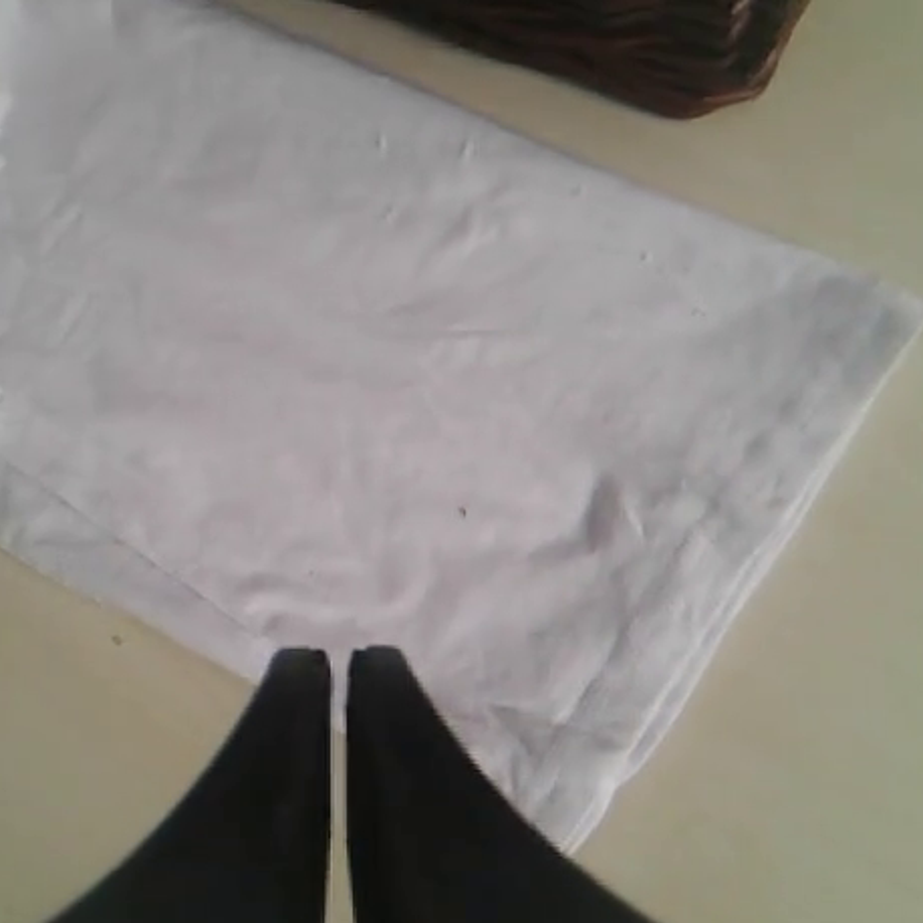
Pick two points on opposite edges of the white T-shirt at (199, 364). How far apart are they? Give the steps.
Real size ≈ 23.5 cm
Edge pixels: (80, 589), (358, 68)
Size in pixels = sqrt((358 - 80)^2 + (589 - 68)^2) = 591 px
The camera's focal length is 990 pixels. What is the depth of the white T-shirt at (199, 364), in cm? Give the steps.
Depth = focal length * real size / size in pixels = 990 * 23.5 / 591 = 39.4 cm
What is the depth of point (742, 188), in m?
0.35
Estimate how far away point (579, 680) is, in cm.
34.1
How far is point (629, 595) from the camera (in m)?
0.34
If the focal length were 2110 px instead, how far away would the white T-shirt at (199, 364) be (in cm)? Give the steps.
Depth = focal length * real size / size in pixels = 2110 * 23.5 / 591 = 83.9 cm
